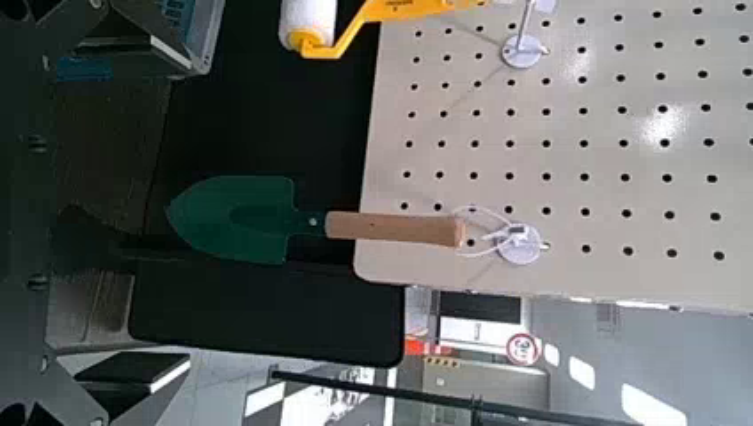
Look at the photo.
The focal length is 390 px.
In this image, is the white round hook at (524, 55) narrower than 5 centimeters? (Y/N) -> Y.
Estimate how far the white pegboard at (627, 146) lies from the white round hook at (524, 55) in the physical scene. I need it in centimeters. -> 11.6
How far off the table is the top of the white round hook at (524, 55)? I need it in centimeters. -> 3.3
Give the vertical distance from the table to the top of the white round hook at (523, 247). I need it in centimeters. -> 4.5
